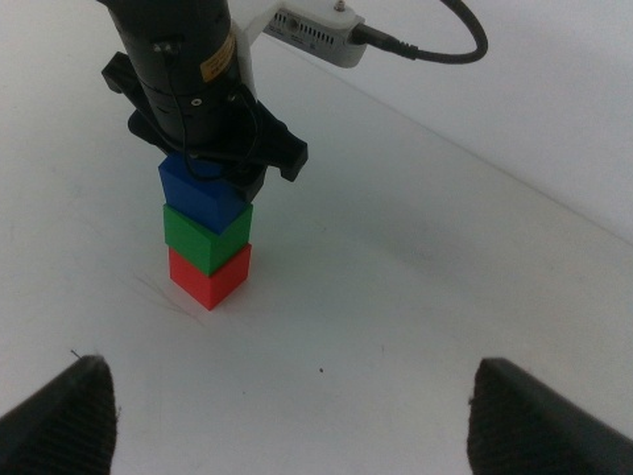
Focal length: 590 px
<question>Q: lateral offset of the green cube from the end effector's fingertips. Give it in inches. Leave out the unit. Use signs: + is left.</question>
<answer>1.9</answer>
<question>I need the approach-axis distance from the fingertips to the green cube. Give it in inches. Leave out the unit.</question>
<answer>12.6</answer>
